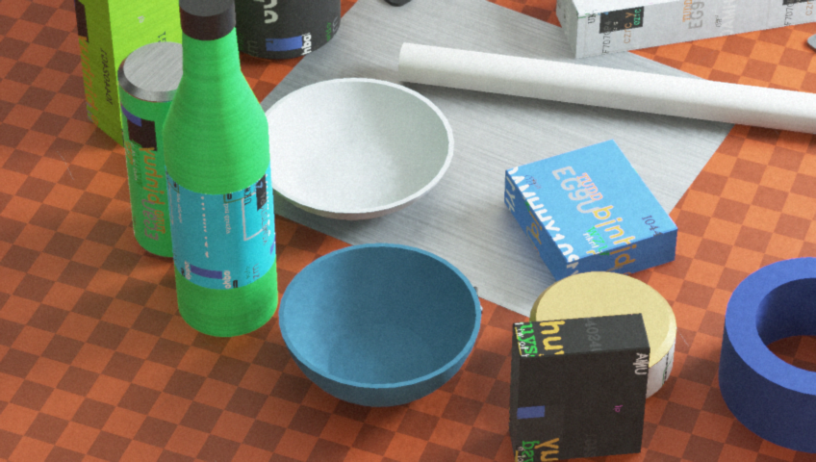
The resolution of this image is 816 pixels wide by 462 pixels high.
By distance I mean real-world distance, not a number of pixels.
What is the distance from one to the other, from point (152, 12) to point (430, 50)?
19.2 cm

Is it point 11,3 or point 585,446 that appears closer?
point 585,446

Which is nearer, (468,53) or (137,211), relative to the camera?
(137,211)

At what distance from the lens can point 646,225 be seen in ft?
4.989

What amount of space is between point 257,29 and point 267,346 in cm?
26.0

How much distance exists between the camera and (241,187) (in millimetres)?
1416

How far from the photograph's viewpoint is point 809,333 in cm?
149.3

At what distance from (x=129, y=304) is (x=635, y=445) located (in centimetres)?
31.9

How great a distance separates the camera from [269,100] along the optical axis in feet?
5.406

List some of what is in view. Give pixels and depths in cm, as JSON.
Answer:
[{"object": "box", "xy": [590, 213], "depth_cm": 152.9}]

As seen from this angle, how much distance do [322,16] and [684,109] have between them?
0.806 ft

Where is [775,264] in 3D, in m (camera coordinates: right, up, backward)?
(0.214, -0.019, -1.469)

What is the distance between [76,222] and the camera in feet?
5.134

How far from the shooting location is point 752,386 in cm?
141.8

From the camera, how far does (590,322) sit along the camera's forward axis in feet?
4.529

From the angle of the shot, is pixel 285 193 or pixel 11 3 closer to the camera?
pixel 285 193

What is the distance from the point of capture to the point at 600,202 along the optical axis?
153.6 cm

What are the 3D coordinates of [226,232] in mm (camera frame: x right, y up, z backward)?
(-103, -1, -1435)
